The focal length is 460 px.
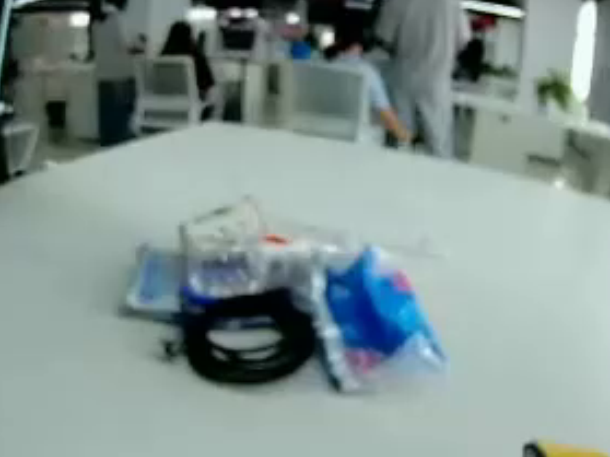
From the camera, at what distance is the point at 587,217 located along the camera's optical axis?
83.2cm

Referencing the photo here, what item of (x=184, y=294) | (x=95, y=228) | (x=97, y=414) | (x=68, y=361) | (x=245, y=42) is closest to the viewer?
(x=97, y=414)

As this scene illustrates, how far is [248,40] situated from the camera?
3594 mm

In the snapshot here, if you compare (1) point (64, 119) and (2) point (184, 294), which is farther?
(1) point (64, 119)

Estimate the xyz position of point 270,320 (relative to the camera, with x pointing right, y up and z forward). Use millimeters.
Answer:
(-31, -83, 413)

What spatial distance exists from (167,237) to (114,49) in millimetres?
3241

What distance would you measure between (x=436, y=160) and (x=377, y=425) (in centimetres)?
89.6

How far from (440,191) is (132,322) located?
660mm

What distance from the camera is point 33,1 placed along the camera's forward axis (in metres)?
4.458

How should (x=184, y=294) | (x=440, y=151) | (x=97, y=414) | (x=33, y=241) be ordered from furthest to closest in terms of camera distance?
1. (x=440, y=151)
2. (x=33, y=241)
3. (x=184, y=294)
4. (x=97, y=414)

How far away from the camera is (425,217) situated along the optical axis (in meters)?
0.725

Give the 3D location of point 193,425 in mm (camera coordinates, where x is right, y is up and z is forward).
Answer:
(-75, -137, 294)

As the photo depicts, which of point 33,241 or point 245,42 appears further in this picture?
point 245,42

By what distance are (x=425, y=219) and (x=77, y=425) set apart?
1.914 ft

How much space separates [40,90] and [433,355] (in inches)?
198.55

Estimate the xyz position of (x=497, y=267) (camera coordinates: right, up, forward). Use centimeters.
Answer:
(25.7, -5.0, 57.6)

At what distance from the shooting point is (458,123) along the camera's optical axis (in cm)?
316.5

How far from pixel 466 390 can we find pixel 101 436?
287 millimetres

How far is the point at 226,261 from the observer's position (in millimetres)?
443

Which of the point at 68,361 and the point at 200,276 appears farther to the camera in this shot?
the point at 200,276

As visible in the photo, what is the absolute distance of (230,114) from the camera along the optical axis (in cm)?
377.1

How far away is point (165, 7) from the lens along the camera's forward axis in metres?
4.806

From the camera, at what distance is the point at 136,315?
15.94 inches
